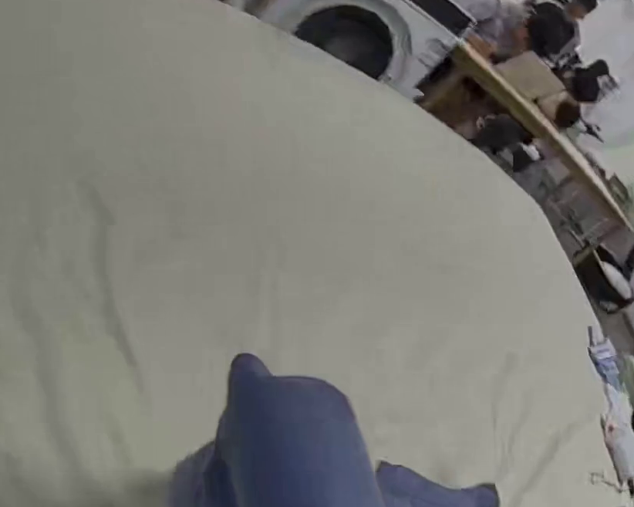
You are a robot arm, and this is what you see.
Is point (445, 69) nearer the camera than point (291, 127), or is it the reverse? point (291, 127)
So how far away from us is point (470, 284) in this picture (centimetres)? about 61.8 cm
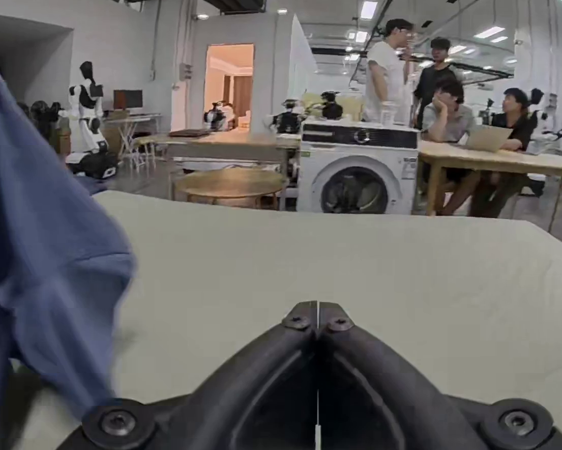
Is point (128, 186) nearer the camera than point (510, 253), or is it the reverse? point (510, 253)
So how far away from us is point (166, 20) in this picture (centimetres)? about 483.0 cm
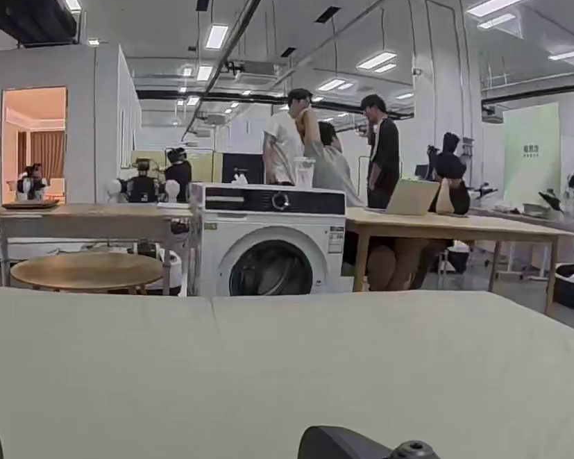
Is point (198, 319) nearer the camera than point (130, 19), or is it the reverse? point (198, 319)
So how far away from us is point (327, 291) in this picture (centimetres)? about 166.6 cm
